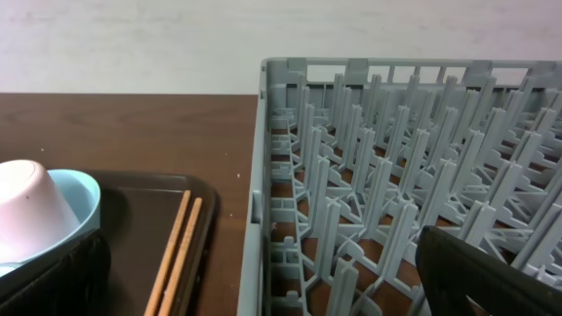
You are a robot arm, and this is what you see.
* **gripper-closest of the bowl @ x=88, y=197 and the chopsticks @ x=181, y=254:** the chopsticks
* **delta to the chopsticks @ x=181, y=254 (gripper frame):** left: 6.7 cm, down: 14.2 cm, forward: 14.4 cm
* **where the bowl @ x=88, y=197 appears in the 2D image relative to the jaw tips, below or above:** above
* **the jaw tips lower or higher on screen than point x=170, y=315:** higher
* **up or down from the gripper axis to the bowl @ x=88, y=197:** down
